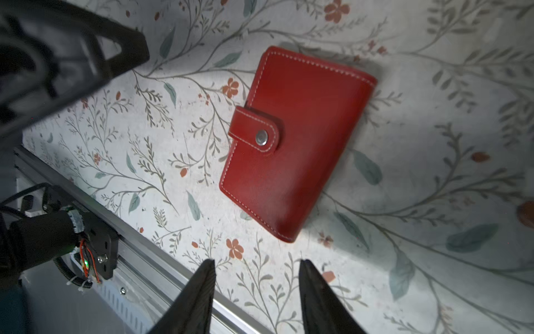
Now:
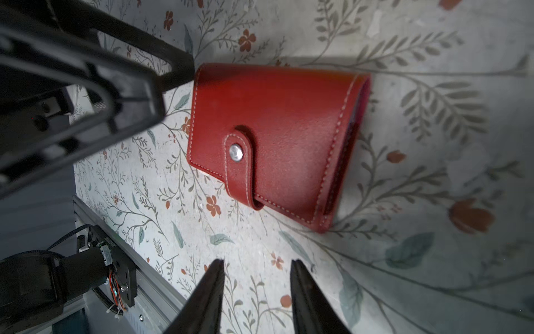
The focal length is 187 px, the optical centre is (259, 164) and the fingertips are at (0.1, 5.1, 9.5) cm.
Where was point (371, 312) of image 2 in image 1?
[420, 287]
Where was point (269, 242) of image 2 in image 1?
[319, 221]
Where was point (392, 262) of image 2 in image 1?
[451, 247]
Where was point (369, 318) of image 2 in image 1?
[416, 292]
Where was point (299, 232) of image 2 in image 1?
[358, 215]
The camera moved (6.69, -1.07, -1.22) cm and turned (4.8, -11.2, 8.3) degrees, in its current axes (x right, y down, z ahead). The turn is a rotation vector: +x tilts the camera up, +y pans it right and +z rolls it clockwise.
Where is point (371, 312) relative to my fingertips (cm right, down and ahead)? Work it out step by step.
Match in image 1: (420, 287)
Lens distortion: small
Without the rotation = (420, 287) rotated by (-4.8, 11.2, -8.3) degrees = (538, 310)
Parallax in x = 538 − 371 = 167 px
Pixels from centre = 538 − 259 = 279 px
Depth = (focal length × move right − pixels from centre × move ahead) ÷ parallax = (187 × 6.69 − 279 × (-1.22)) ÷ 167 = (1251.03 − (-340.38)) ÷ 167 = 1591.41 ÷ 167 = 9.5 cm
Right of the camera ≈ 5.8 cm
Down from the camera ≈ 7.1 cm
From the fingertips = (right, down, depth) − fingertips = (5.8, 7.1, 9.5) − (0.1, 5.1, 9.5) = (5.7, 2.0, 0.0) cm
Between the fingers? no
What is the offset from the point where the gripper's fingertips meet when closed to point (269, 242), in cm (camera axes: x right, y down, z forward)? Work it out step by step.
Match in image 1: (319, 221)
Lens distortion: small
Without the rotation = (319, 221) rotated by (-4.8, 11.2, -8.3) degrees = (375, 232)
Parallax in x = 375 − 269 = 106 px
Pixels from centre = 375 − 259 = 116 px
Depth = (focal length × move right − pixels from centre × move ahead) ÷ parallax = (187 × 6.69 − 116 × (-1.22)) ÷ 106 = (1251.03 − (-141.52)) ÷ 106 = 1392.55 ÷ 106 = 13.1 cm
Right of the camera ≈ 0.7 cm
Down from the camera ≈ 5.1 cm
From the fingertips = (right, down, depth) − fingertips = (0.7, 5.1, 13.1) − (0.1, 5.1, 9.5) = (0.6, 0.0, 3.6) cm
Between the fingers? no
